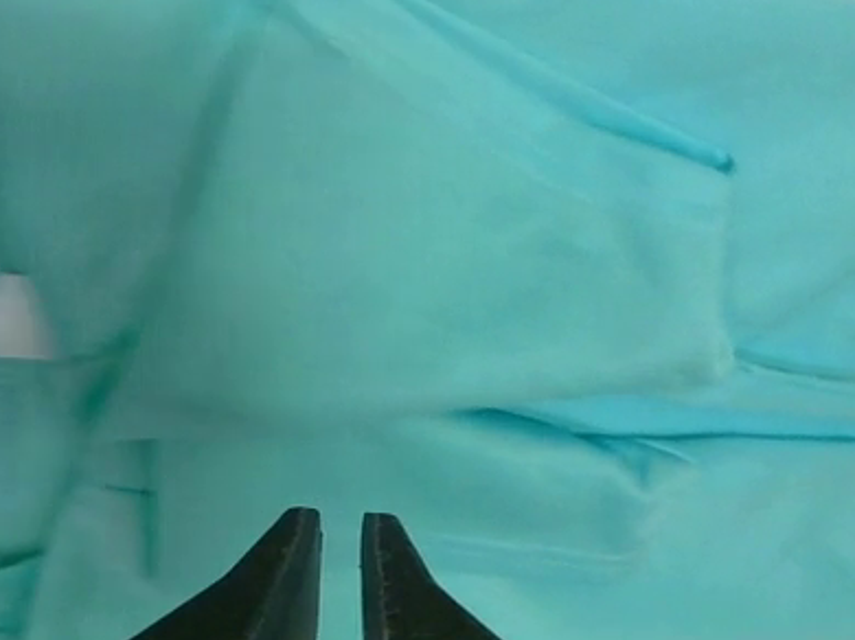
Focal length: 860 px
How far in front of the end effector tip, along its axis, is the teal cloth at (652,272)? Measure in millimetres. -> Looks like 107 millimetres.
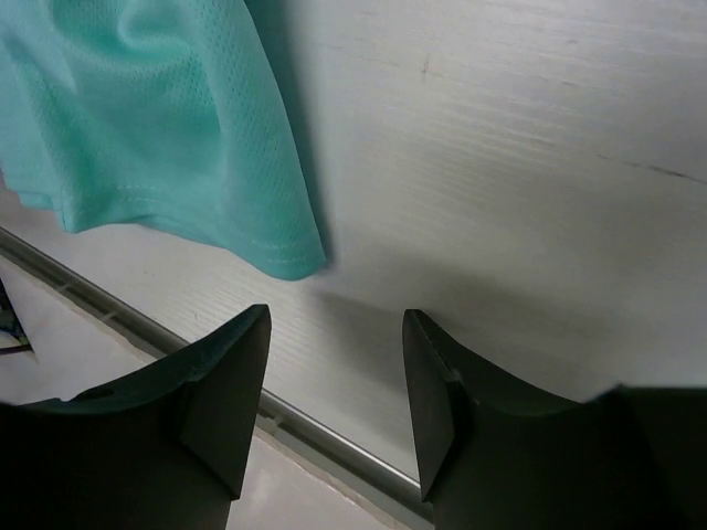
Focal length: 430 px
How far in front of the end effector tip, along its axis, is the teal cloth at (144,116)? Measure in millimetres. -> Looks like 57 millimetres.
